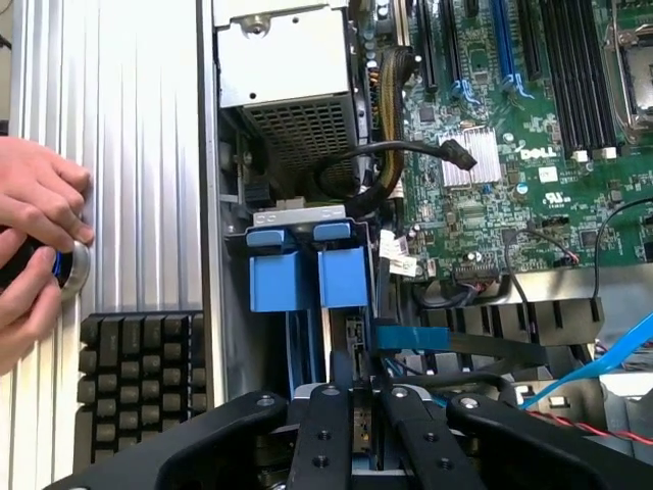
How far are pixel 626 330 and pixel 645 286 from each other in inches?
1.41

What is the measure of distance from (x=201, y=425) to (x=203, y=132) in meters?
0.14

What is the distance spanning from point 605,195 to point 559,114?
71 mm

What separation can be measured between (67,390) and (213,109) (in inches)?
12.15

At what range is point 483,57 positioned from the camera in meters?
0.33

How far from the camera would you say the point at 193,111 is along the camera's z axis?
0.38 meters

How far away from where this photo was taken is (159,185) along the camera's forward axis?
1.221 ft

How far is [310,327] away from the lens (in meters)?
0.22

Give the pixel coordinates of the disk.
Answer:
(359, 427)

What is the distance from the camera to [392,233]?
26.2 centimetres

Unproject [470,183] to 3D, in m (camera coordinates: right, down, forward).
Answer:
(0.111, -0.051, 0.307)

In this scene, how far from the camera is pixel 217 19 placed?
0.19 metres

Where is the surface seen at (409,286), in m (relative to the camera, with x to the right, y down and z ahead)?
(0.065, 0.029, 0.313)

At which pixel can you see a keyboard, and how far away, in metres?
(144, 379), 0.316 metres

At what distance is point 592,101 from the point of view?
307mm

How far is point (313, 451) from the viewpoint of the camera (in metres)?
0.08

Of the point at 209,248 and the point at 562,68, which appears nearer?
the point at 209,248

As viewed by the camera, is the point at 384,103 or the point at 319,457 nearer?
the point at 319,457

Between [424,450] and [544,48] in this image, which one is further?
[544,48]
